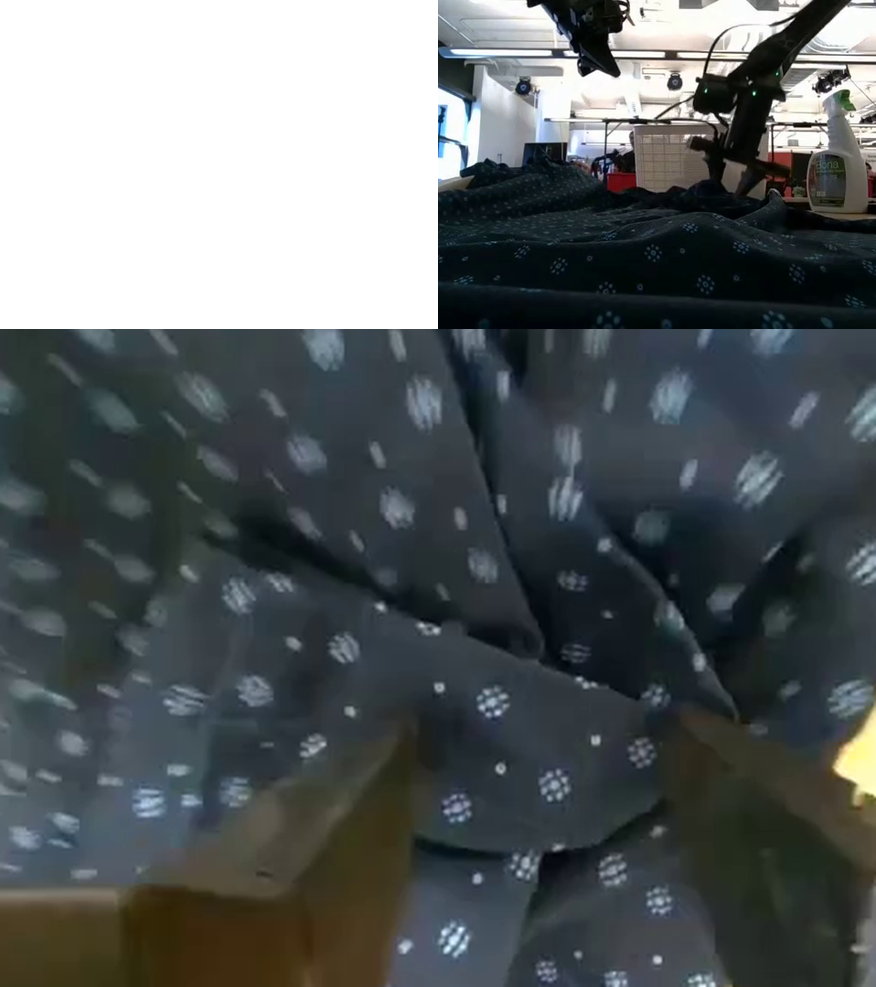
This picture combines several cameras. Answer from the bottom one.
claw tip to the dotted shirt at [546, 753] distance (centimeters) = 0.3
